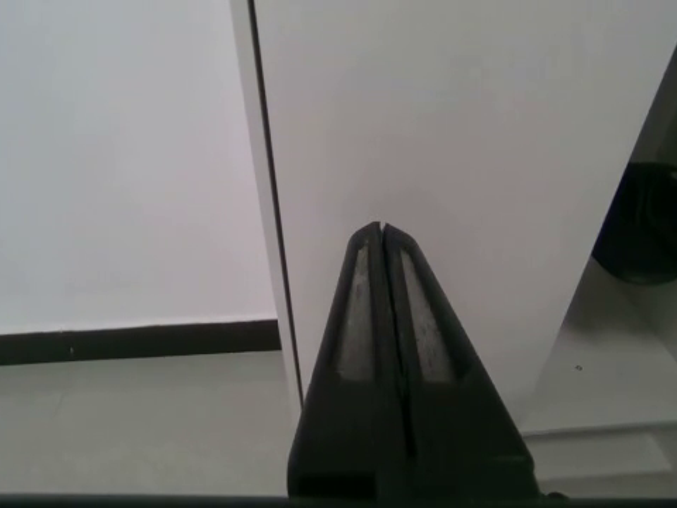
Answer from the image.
Query: For the spot at (570, 198) and the spot at (296, 134), whose distance to the camera is larger?
Result: The spot at (570, 198).
Query: Which object lies further away from the lens, the spot at (219, 99) or the spot at (295, 69)?
Result: The spot at (219, 99).
Query: distance from camera to the spot at (287, 45)? No need to be exact.
Result: 26 centimetres.
Query: Could you check if the spot at (426, 210) is closer to the camera than 74 centimetres?
Result: Yep.
Query: Now find how far the spot at (295, 69) is from the spot at (219, 99). No need to be exact.
Result: 35 centimetres.
Query: Tell me the distance from the camera to the spot at (17, 363). No need to be exact.
Result: 83 centimetres.
Query: dist the spot at (570, 198) to the spot at (287, 45)? No need to be exact.
Result: 23 centimetres.
